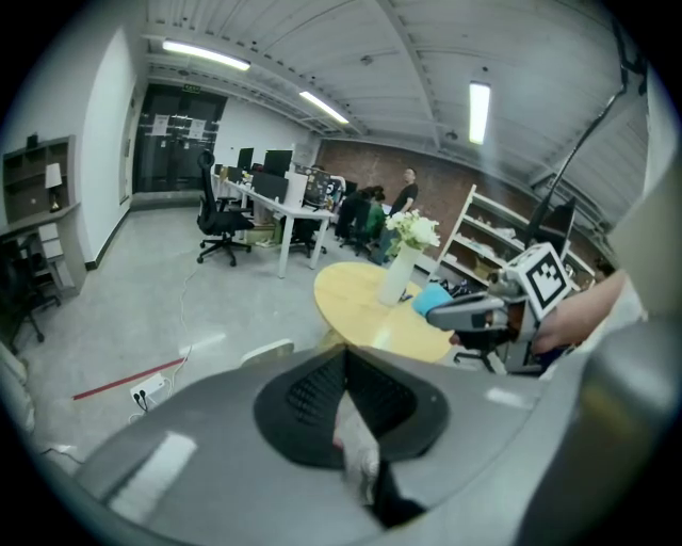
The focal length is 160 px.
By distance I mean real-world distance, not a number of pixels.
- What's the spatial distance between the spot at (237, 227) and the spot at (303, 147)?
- About 14.1 ft
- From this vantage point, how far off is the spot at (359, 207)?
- About 9.3 ft
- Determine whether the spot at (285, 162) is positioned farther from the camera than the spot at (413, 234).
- Yes
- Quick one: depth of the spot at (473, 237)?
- About 8.9 ft
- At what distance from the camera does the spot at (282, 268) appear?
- About 5.4 ft
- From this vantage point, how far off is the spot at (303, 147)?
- About 14.3 ft
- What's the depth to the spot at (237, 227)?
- About 5.1 ft
